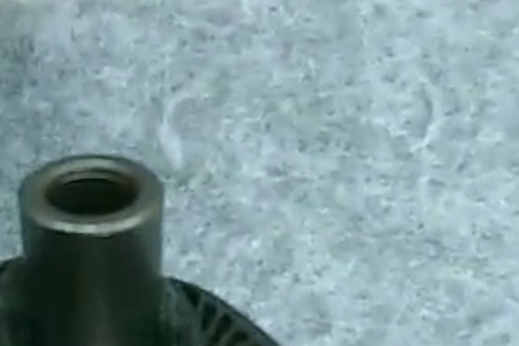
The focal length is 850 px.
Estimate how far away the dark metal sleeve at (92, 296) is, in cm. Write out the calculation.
Physical size ≈ 1.9 cm
Endpoints: (21, 296), (164, 296)
Size in the image = 164 − 21 = 143 px
Depth = focal length × physical size ÷ size in the image = 850 × 1.9 ÷ 143 = 11.3 cm
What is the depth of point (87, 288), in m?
0.108
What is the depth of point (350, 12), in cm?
17.4
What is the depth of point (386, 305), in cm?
16.6
